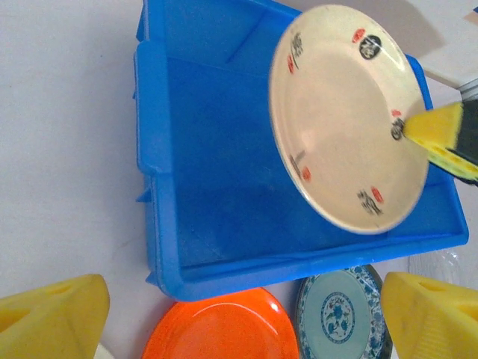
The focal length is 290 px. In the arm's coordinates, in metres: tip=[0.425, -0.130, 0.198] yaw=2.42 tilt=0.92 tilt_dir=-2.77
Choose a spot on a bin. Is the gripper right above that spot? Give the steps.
Bin: at (225, 188)
Spot straight below the gripper: (167, 286)
Offset right in the image ≈ 0.080 m
Offset up in the image ≈ 0.093 m
Image right, in the arm's axes = (cos(yaw), sin(yaw)) = (cos(2.42), sin(2.42)) = (-0.751, 0.661)
Image up, in the arm's axes = (-sin(yaw), cos(yaw)) = (-0.661, -0.751)
Move = offset right × image right + offset up × image up = 0.080 × (-0.751, 0.661) + 0.093 × (-0.661, -0.751) = (-0.122, -0.017) m
New position = tip + move = (0.425, -0.130) + (-0.122, -0.017) = (0.303, -0.147) m
Length of the move = √((-0.122)² + (-0.017)²) = 0.123 m
Lined up (within 0.02 m)? 0.123 ≥ 0.02, so no
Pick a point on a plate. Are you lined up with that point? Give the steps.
Plate: at (343, 120)
Spot straight below the gripper: (167, 286)
Offset right in the image ≈ 0.110 m
Offset up in the image ≈ 0.113 m
Image right, in the arm's axes = (cos(yaw), sin(yaw)) = (cos(2.42), sin(2.42)) = (-0.751, 0.661)
Image up, in the arm's axes = (-sin(yaw), cos(yaw)) = (-0.661, -0.751)
Move = offset right × image right + offset up × image up = 0.110 × (-0.751, 0.661) + 0.113 × (-0.661, -0.751) = (-0.157, -0.012) m
New position = tip + move = (0.425, -0.130) + (-0.157, -0.012) = (0.268, -0.142) m
Length of the move = √((-0.157)² + (-0.012)²) = 0.157 m
Lined up (within 0.02 m)? 0.157 ≥ 0.02, so no
